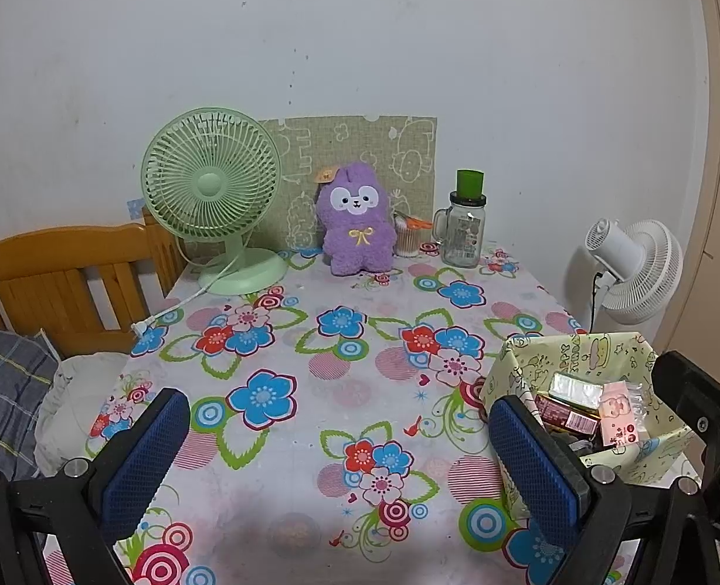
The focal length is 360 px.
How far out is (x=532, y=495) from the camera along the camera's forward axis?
77 mm

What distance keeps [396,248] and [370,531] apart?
0.562 meters

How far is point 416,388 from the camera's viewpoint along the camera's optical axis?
41.6cm

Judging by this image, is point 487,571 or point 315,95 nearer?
point 487,571

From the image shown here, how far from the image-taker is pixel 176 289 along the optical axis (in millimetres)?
621

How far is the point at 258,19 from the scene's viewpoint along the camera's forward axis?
1.736 feet

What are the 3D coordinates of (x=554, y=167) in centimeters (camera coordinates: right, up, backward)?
(48.4, 30.3, -76.2)

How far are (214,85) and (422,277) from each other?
554mm

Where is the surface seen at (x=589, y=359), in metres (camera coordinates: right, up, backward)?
(0.258, -0.075, -0.341)

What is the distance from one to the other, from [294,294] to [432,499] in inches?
16.24

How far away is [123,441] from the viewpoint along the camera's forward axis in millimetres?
75

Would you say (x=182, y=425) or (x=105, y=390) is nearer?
(x=182, y=425)

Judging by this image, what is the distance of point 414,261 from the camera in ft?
2.359

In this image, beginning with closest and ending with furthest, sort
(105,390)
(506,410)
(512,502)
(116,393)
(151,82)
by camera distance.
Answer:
1. (506,410)
2. (512,502)
3. (116,393)
4. (105,390)
5. (151,82)

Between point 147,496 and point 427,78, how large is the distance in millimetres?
772

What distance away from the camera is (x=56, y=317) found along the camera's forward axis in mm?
716

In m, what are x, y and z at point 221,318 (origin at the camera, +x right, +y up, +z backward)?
(-0.219, -0.042, -0.544)

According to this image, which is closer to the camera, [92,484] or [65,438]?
[92,484]

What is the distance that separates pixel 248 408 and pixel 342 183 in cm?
45.5

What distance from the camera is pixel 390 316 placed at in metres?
0.551

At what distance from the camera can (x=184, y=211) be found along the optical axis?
483 millimetres

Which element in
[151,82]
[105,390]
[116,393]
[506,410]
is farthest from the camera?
[151,82]

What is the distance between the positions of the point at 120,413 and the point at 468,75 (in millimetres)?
852
